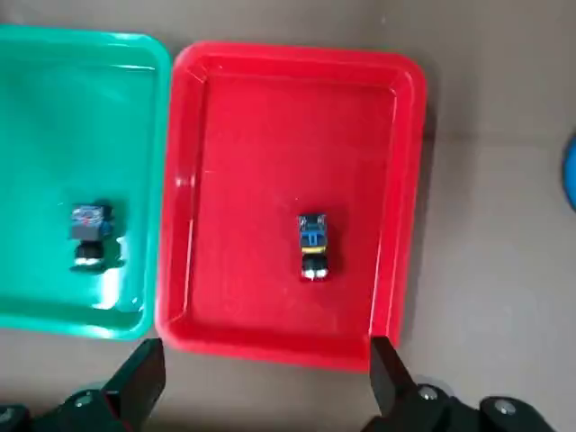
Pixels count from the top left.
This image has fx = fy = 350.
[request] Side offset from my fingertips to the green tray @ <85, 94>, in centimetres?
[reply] Left: 22.8 centimetres
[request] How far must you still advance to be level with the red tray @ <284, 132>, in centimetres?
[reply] Approximately 24.8 centimetres
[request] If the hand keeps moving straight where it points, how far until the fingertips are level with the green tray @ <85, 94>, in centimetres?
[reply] Approximately 26.4 centimetres
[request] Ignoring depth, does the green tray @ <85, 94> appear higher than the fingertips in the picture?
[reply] Yes
